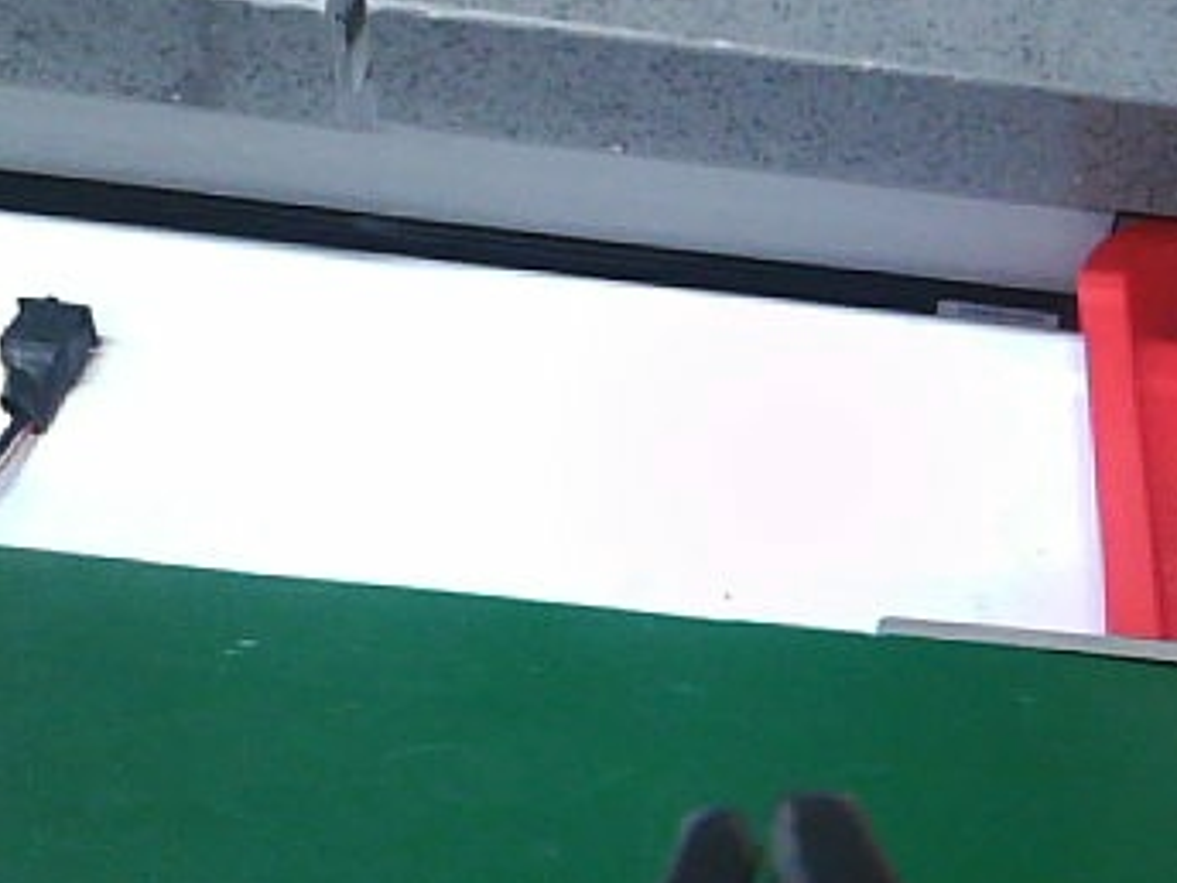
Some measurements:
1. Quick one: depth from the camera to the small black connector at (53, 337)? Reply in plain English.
The camera is separated from the small black connector at (53, 337) by 478 mm.
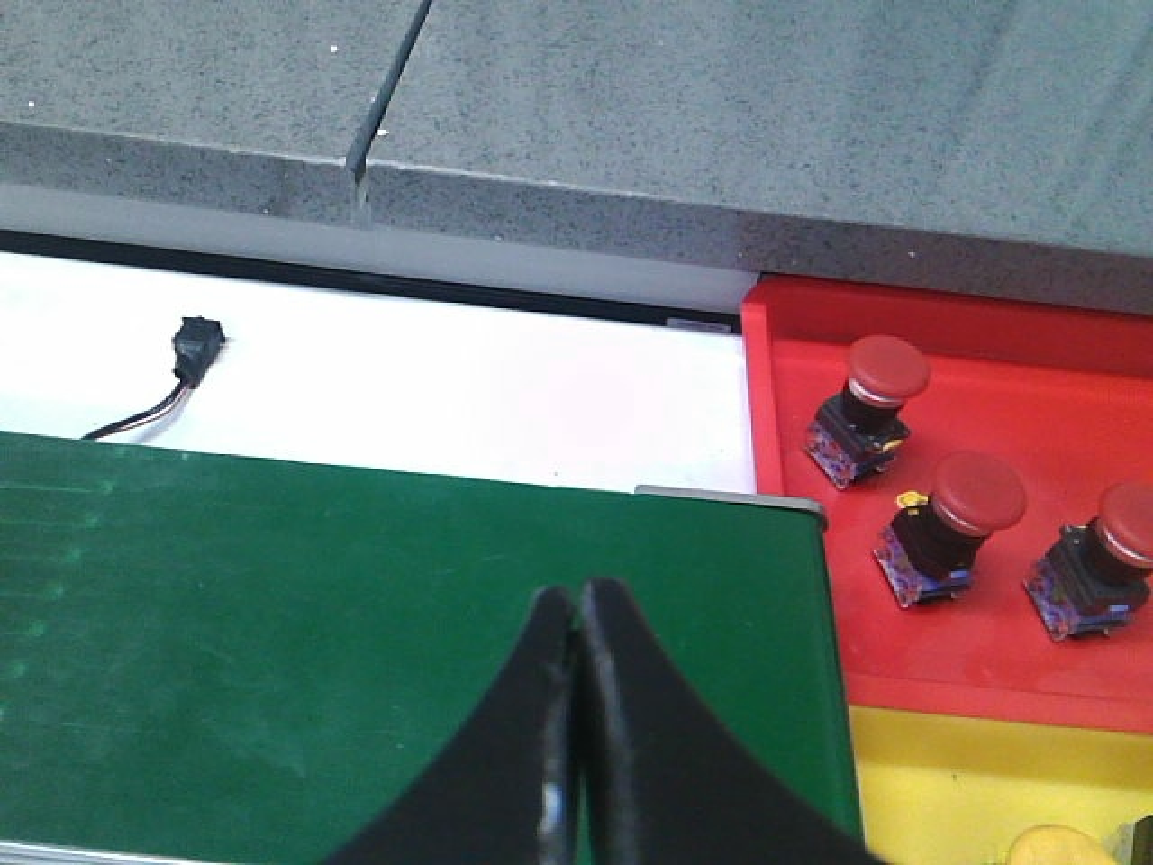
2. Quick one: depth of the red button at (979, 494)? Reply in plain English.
The camera is separated from the red button at (979, 494) by 361 mm.
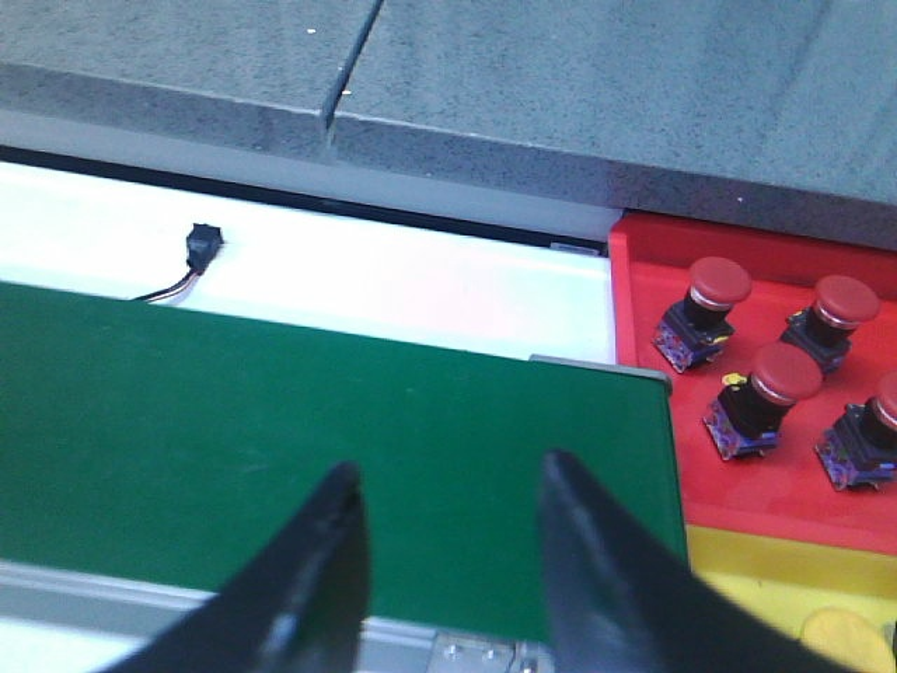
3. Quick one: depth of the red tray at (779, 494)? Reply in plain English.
The camera is separated from the red tray at (779, 494) by 412 mm.
